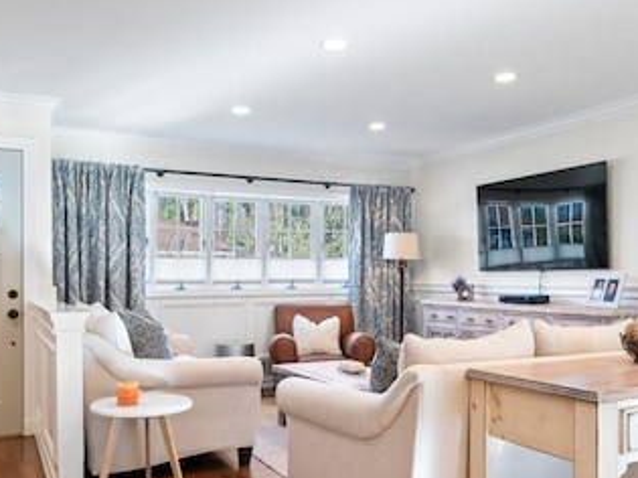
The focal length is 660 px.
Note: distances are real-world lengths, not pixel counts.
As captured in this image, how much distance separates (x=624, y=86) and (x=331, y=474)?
3330 millimetres

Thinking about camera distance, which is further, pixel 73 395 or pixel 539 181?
pixel 539 181

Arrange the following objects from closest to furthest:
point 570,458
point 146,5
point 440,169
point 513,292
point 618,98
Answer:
point 570,458 → point 146,5 → point 618,98 → point 513,292 → point 440,169

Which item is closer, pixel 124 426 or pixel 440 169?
pixel 124 426

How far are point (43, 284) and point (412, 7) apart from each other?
3.20 meters

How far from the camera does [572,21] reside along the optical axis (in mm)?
3339

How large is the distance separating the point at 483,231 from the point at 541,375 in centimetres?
424

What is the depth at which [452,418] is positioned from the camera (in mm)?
2165

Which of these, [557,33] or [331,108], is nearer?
[557,33]

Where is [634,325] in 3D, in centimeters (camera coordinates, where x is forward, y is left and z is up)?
(229, -112, -31)

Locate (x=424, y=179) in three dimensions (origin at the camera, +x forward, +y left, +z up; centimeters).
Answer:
(716, -114, 63)

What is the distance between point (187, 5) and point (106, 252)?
9.70ft

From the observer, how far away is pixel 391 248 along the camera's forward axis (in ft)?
21.6

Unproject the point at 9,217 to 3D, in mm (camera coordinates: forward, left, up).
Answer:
(4664, 2177, 138)

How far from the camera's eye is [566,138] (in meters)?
5.39

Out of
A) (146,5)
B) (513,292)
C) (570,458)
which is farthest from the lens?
(513,292)

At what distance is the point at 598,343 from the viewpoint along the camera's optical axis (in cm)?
262

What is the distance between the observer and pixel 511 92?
15.0ft

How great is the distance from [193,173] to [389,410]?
4437mm

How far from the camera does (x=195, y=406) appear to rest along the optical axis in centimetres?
375

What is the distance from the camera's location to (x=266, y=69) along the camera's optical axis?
13.5 feet

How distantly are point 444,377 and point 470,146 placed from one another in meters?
4.55

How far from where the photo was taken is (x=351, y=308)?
665cm
